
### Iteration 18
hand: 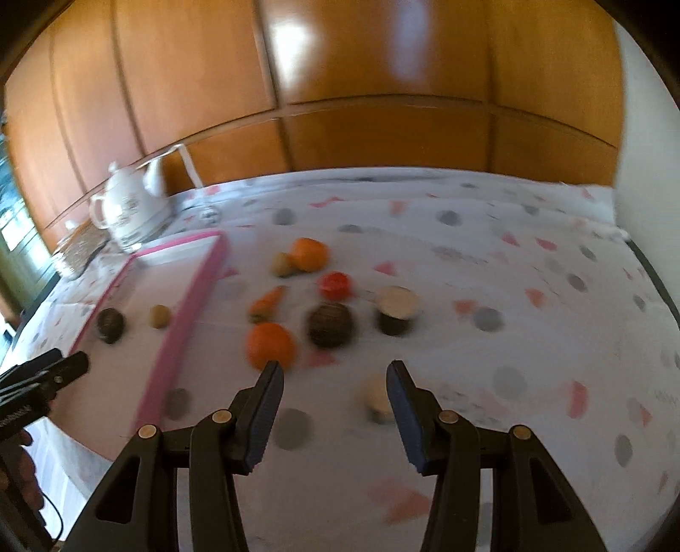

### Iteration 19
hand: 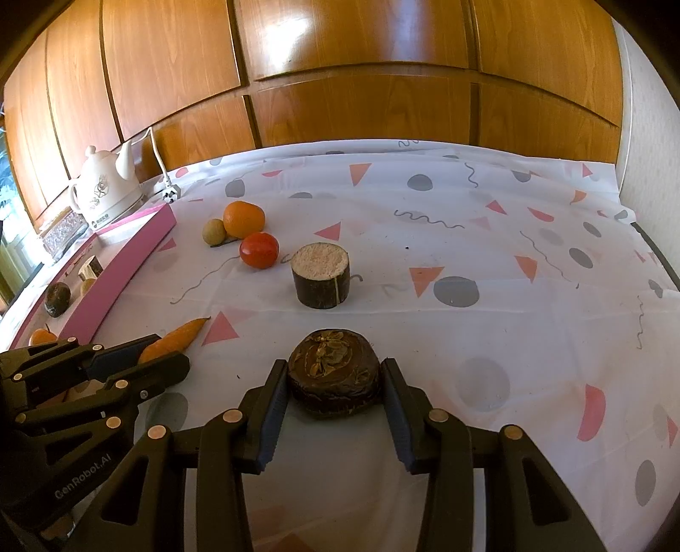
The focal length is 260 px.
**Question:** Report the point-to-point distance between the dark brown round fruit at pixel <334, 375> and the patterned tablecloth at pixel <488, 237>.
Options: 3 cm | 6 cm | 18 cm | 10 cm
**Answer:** 18 cm

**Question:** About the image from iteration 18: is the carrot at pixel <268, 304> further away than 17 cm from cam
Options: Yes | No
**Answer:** Yes

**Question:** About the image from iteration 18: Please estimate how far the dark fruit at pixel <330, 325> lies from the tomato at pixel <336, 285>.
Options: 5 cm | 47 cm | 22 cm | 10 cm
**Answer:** 5 cm

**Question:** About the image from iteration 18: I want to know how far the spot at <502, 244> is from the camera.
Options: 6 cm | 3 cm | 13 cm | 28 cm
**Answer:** 28 cm

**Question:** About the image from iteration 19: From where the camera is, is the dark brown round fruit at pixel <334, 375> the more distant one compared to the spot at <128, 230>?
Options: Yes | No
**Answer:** No

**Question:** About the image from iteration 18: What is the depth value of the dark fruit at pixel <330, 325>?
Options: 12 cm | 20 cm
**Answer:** 20 cm

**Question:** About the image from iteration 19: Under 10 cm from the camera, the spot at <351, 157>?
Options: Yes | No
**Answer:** No

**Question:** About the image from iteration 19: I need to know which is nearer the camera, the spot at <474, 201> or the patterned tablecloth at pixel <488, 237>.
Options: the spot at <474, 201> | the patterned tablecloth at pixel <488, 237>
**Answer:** the patterned tablecloth at pixel <488, 237>

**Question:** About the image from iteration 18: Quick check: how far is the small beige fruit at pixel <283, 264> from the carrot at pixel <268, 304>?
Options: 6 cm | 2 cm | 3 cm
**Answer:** 6 cm

